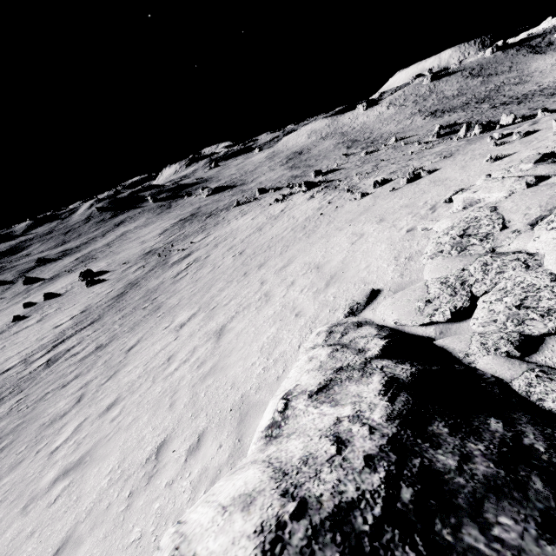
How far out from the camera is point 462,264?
5.18 meters

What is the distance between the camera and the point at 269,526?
6.36 feet

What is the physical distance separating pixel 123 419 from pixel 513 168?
12.7 metres

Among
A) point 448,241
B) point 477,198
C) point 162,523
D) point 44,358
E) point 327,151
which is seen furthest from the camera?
point 327,151

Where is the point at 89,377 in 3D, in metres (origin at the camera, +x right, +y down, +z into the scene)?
(-8.18, 4.30, 12.03)

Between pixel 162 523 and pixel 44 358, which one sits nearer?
pixel 162 523

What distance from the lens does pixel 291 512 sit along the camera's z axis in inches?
78.4

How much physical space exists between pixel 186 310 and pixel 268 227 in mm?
10574

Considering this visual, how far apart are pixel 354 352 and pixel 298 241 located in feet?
34.9

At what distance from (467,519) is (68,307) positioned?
100.0 feet

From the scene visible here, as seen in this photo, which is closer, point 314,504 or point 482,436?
point 314,504

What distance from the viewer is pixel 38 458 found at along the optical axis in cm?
855

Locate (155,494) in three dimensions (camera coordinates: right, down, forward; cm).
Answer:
(-232, 408, 524)

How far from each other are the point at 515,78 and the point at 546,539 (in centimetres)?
9734

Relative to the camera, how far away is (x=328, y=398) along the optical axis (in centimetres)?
338

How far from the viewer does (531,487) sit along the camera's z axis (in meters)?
2.01

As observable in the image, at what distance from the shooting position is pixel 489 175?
7941 millimetres

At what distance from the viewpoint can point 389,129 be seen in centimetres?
6694

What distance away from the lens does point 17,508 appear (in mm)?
7016

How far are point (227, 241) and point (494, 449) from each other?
22.9m

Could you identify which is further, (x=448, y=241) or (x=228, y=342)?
(x=228, y=342)

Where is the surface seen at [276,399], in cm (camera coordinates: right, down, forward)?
(-2, 170, 389)

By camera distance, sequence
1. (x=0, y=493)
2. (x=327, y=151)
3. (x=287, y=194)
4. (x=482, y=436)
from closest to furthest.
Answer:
(x=482, y=436) → (x=0, y=493) → (x=287, y=194) → (x=327, y=151)
